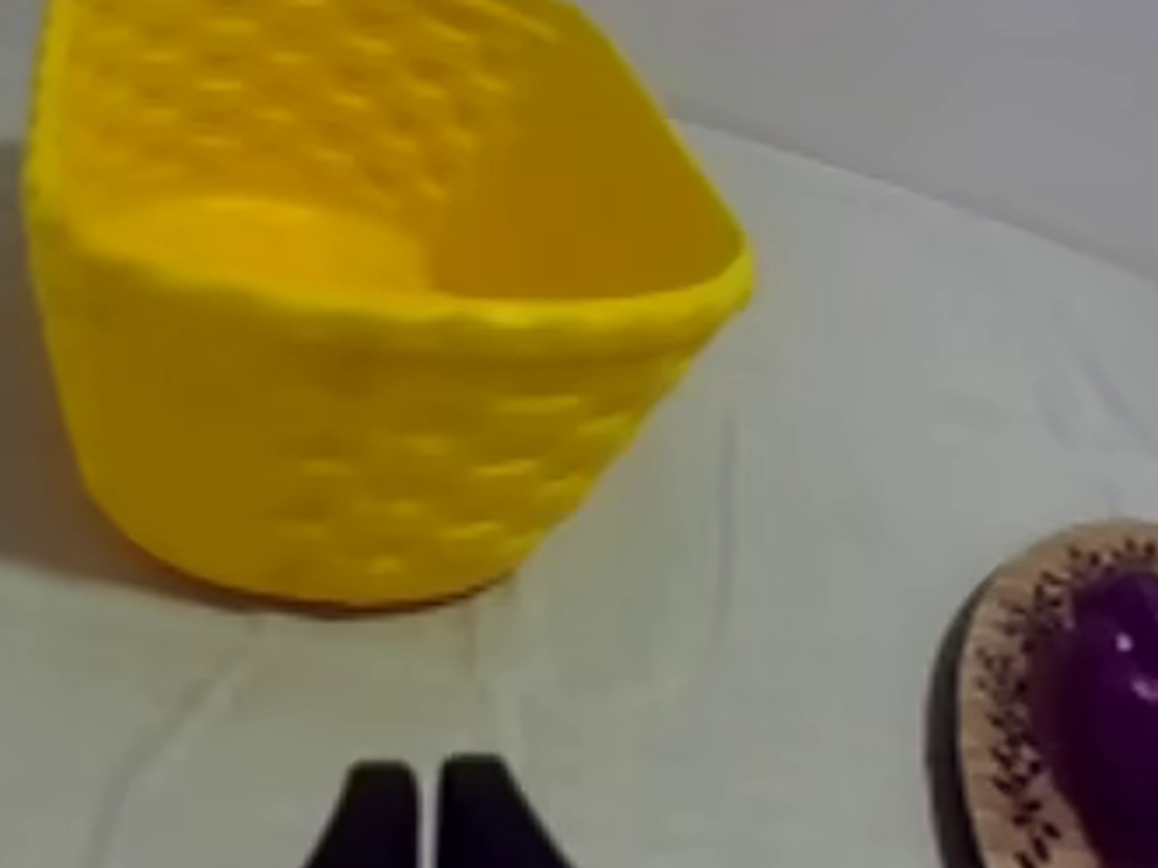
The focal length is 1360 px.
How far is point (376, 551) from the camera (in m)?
0.35
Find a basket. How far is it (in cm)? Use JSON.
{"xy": [267, 180], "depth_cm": 49.5}
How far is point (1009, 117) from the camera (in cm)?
68.6
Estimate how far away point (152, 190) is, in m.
0.47
